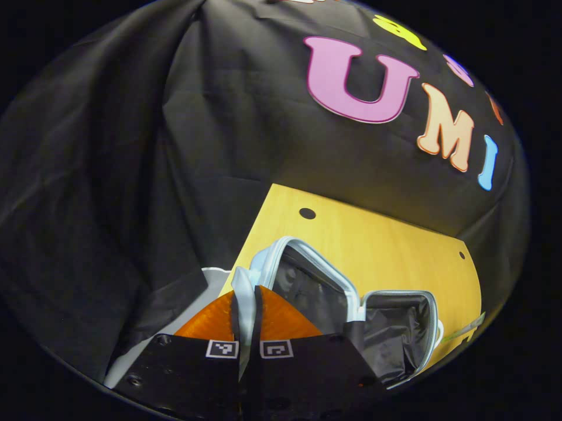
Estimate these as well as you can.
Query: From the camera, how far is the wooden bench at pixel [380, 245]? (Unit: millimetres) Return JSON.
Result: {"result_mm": 517}
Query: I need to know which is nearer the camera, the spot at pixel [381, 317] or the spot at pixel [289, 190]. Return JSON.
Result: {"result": "spot at pixel [381, 317]"}
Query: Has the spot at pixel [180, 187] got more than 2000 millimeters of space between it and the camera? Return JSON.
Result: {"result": false}
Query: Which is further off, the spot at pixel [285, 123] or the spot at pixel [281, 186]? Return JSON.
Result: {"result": "spot at pixel [281, 186]"}
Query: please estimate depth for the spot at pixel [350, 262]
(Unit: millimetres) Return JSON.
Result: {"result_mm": 446}
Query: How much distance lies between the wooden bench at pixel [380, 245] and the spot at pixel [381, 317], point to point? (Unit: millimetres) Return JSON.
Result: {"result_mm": 267}
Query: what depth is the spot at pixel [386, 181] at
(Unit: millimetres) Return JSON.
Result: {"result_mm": 572}
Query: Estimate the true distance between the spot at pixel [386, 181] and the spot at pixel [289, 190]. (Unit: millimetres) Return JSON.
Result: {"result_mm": 349}
